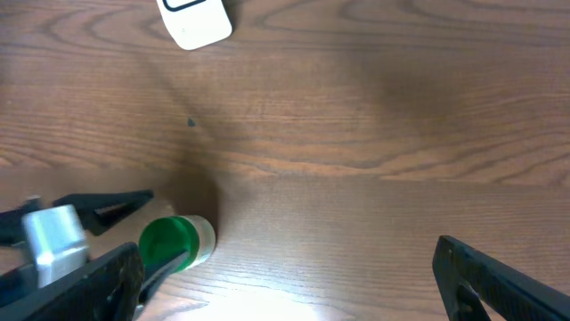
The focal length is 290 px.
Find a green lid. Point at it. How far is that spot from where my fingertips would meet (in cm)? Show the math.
Where the fingertips would meet: at (281, 265), depth ~ 9.5 cm
Green lid: at (169, 236), depth ~ 32.3 cm
Forward = object depth - fingertip depth = 32.3 - 9.5 = 22.8 cm
Right of the fingertips ~ -12.6 cm
Down from the fingertips ~ 5.2 cm
Straight-line distance = sqrt(forward**2 + right**2 + down**2) = sqrt(22.8**2 + (-12.6)**2 + 5.2**2) = 26.6 cm
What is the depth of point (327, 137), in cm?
41.1
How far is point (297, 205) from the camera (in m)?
0.401
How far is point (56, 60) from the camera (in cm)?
50.1
